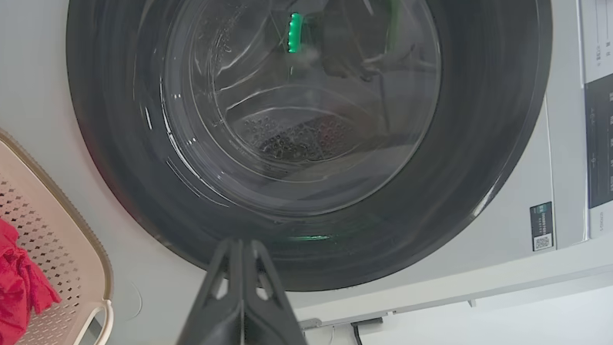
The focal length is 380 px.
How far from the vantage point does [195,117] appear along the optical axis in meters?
0.432

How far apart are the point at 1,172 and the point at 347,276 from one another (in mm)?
415

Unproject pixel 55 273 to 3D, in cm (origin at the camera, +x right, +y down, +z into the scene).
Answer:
(-31.7, 12.7, 43.1)

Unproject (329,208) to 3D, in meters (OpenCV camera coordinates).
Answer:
(0.026, 0.043, 0.453)

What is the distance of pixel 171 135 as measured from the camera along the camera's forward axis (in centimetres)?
41.7

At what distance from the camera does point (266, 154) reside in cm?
46.2

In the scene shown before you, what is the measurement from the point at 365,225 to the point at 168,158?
0.235 metres

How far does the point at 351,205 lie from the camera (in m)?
0.443

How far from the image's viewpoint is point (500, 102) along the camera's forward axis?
395 mm

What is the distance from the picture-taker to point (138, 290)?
19.63 inches

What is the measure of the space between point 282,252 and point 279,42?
23.5cm

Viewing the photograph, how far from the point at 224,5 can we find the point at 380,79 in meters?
0.183

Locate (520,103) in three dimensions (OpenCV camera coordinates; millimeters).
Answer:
(198, -63, 392)

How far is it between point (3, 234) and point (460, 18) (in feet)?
1.594

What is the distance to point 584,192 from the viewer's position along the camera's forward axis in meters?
0.445

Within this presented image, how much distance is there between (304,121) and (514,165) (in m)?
0.220

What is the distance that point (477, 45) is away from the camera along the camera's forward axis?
0.390m

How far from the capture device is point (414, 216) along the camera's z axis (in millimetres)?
432
